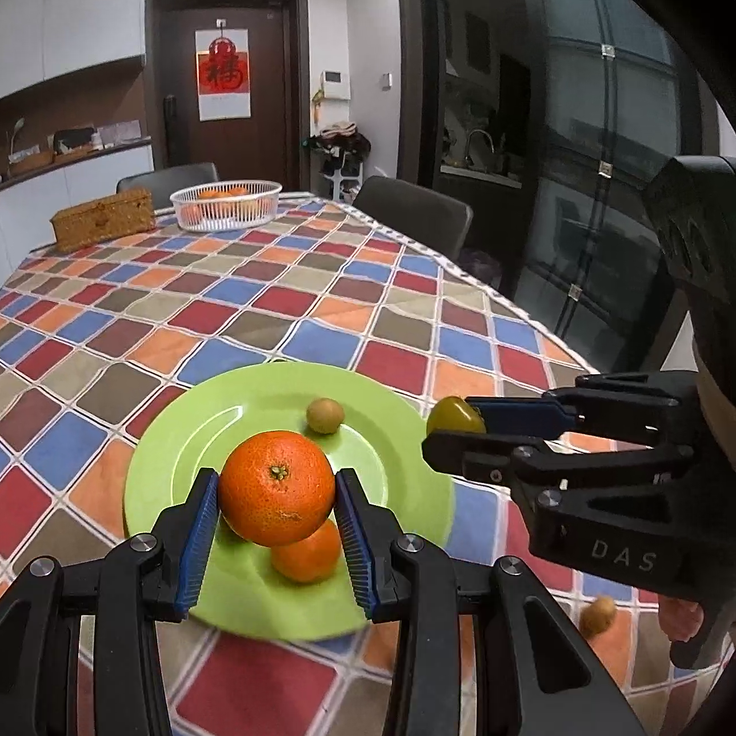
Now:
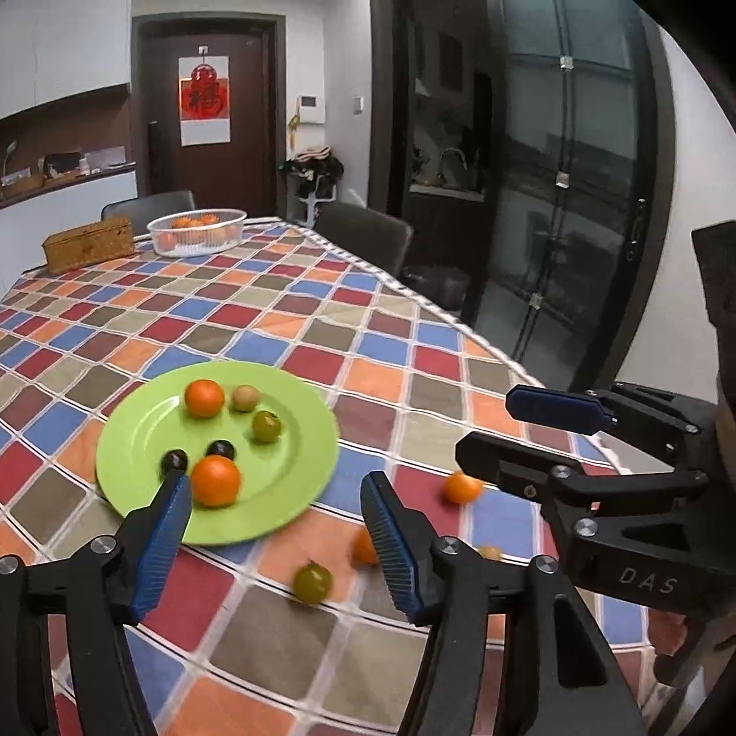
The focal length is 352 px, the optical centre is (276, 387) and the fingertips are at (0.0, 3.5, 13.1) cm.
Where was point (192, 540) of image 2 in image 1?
[274, 635]
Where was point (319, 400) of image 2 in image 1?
[417, 416]
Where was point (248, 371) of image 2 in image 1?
[318, 375]
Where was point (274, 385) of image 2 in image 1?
[356, 396]
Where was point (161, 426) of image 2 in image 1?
[211, 454]
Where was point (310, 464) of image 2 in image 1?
[424, 511]
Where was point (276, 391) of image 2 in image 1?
[362, 404]
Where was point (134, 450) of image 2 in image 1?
[175, 488]
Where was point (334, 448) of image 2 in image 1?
[448, 484]
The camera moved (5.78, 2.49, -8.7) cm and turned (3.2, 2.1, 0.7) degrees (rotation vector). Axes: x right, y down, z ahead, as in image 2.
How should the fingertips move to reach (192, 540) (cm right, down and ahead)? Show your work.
Match in image 1: (274, 635)
Lens distortion: too large to triangulate
Estimated depth ≈ 22.4 cm
Right of the camera ≈ -5.8 cm
Down from the camera ≈ 10.7 cm
From the fingertips = (right, down, depth) - fingertips = (-5.8, 10.7, 22.4) - (0.0, 3.5, 13.1) = (-5.8, 7.2, 9.3) cm
Would the fingertips close on that exact spot? no
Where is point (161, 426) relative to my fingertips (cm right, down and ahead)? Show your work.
Match in image 1: (211, 454)
Lens distortion: small
With the camera's turn undone = (211, 454) rotated by (-3.2, -2.1, -0.7) degrees = (198, 476)
Parallax in y = 476 - 426 = 50 px
Pixels from centre = 476 - 387 = 89 px
Depth = (focal length · move down - pixels from centre · move ahead) / parallax = (352 · 2.49 - 89 · (-8.7)) / 50 = (876.48 - (-774.3)) / 50 = 1650.78 / 50 = 33.0 cm
Right of the camera ≈ -11.2 cm
Down from the camera ≈ 3.8 cm
From the fingertips = (right, down, depth) - fingertips = (-11.2, 3.8, 33.0) - (0.0, 3.5, 13.1) = (-11.2, 0.3, 19.9) cm
Would the fingertips close on that exact spot? no
